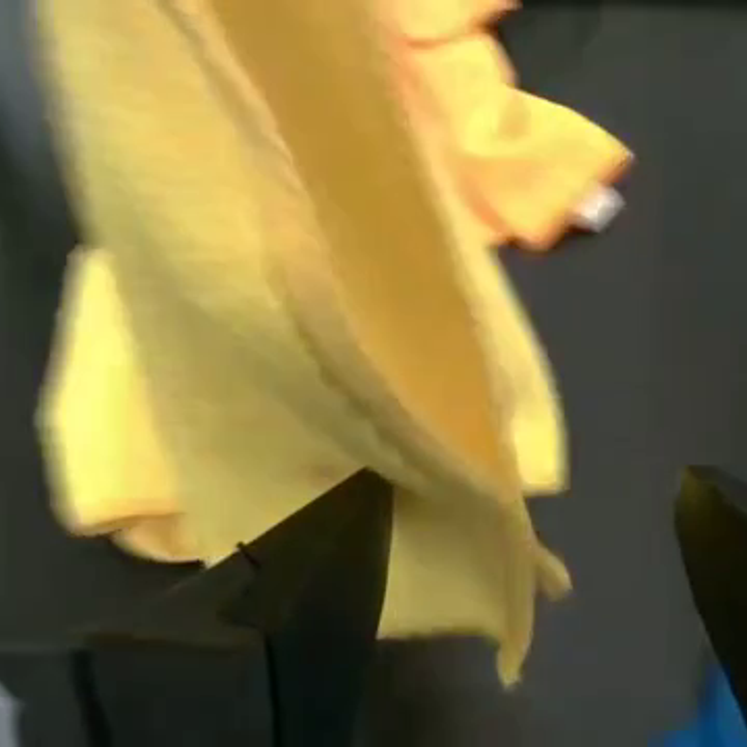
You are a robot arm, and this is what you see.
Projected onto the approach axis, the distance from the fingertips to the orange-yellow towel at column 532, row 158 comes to two hundred forty-five millimetres.
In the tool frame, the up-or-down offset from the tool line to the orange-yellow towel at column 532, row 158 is forty millimetres up.
